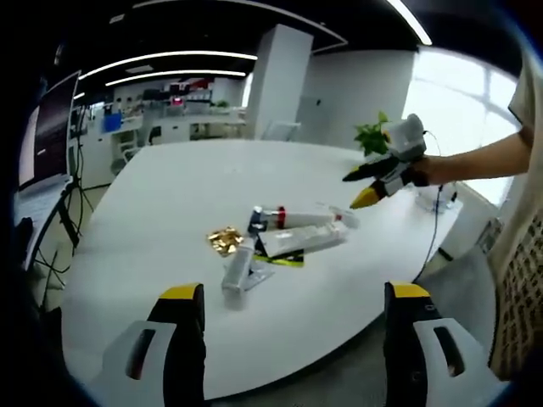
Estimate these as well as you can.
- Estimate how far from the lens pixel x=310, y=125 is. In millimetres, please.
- 3272 millimetres
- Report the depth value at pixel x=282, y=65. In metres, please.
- 2.119 metres
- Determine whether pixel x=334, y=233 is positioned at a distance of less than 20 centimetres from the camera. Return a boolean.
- False
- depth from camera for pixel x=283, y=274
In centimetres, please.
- 28.8 centimetres
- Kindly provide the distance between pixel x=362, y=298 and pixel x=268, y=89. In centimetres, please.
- 286.1 centimetres
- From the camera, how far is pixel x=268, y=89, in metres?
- 2.293 metres
